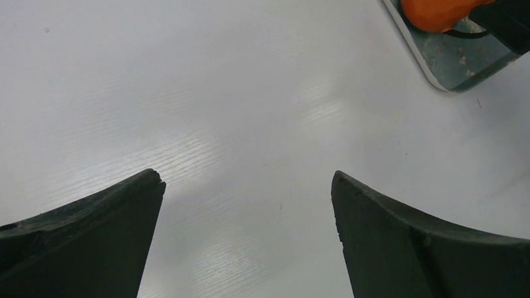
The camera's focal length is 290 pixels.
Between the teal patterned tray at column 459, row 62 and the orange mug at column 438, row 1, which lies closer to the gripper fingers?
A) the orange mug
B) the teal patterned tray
A)
